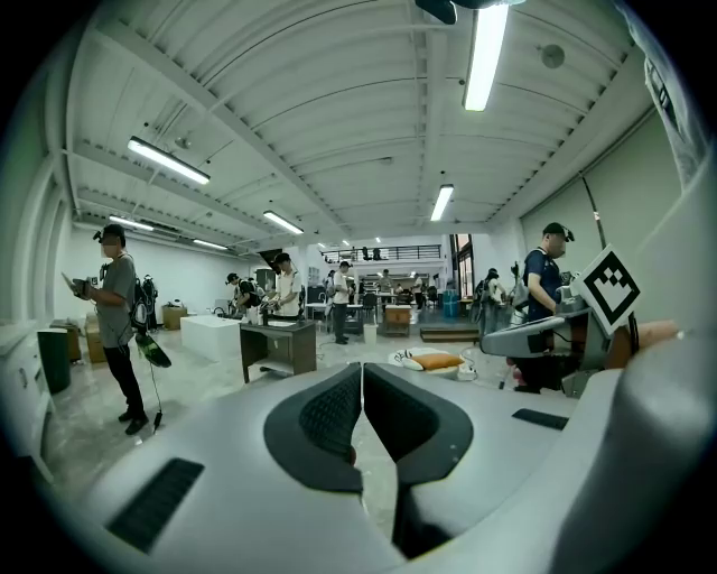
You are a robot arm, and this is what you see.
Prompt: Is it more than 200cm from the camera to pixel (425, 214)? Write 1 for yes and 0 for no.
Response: 1

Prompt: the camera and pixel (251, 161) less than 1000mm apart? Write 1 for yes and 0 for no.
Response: 0

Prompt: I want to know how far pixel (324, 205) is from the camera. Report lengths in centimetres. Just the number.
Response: 318.7

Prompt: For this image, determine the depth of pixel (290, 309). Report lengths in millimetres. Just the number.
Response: 2215

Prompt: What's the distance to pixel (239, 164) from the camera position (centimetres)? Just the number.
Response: 180.9

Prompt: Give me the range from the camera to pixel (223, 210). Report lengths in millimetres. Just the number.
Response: 2783

